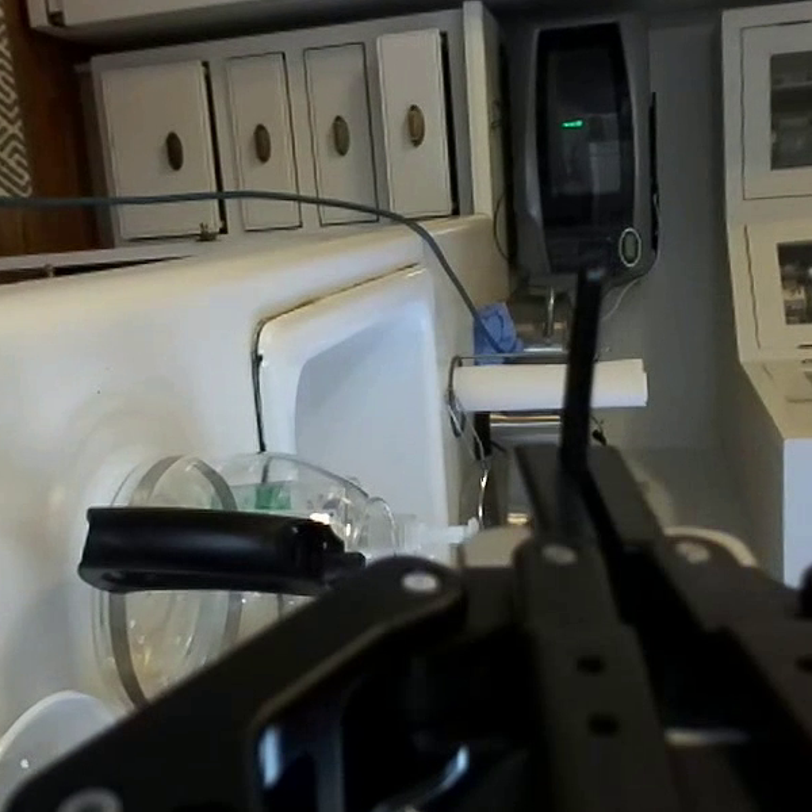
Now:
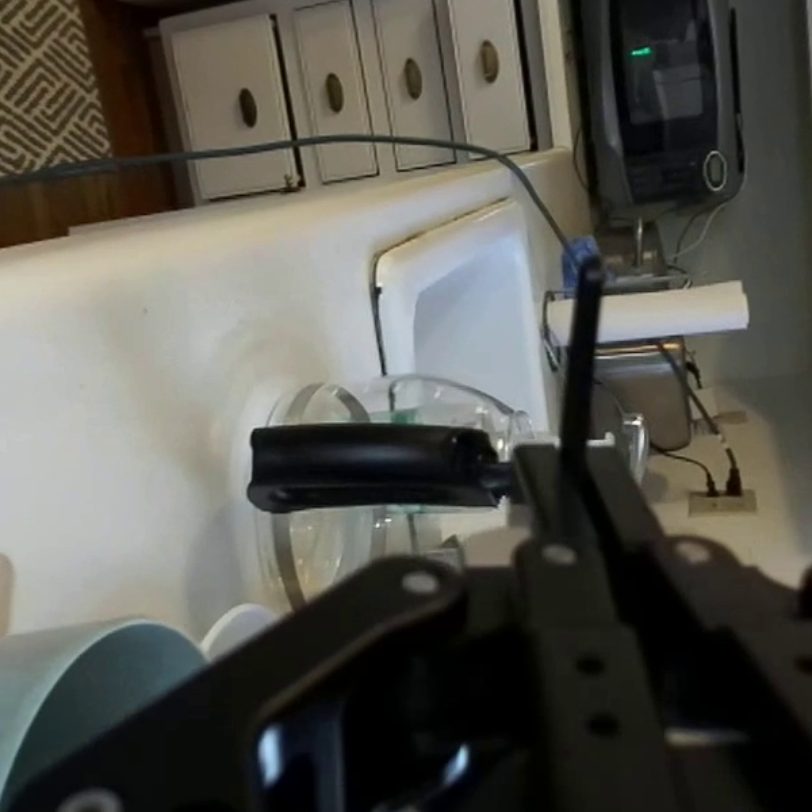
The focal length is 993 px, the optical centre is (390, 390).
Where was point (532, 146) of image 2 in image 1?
[453, 211]
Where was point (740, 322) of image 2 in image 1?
[640, 400]
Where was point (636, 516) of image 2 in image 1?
on the gripper
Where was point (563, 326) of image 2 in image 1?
[472, 387]
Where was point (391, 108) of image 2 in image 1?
[318, 163]
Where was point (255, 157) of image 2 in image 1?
[178, 201]
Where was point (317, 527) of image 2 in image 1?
[167, 602]
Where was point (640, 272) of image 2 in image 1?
[550, 343]
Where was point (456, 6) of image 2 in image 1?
[387, 69]
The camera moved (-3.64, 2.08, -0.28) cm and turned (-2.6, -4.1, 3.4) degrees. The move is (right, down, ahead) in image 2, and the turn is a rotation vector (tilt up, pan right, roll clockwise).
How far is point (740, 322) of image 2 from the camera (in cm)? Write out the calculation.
Match in image 1: (640, 400)
Lens distortion: small
Corrected for the turn = (640, 400) rotated by (2.6, 4.1, -3.4) degrees = (716, 337)
Parallax in x = 716 - 740 = -24 px
Pixels from centre = 716 - 390 = 326 px
Depth = (focal length * move right - pixels from centre * move ahead) / parallax = (993 * (-3.64) - 326 * (-0.28)) / (-24) = (-3614.52 - (-91.28)) / (-24) = -3523.24 / (-24) = 146.8 cm
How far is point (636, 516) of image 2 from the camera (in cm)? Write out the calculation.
Match in image 1: it moves with the camera, so can't triangulate
Depth by eye ~ 13.9 cm
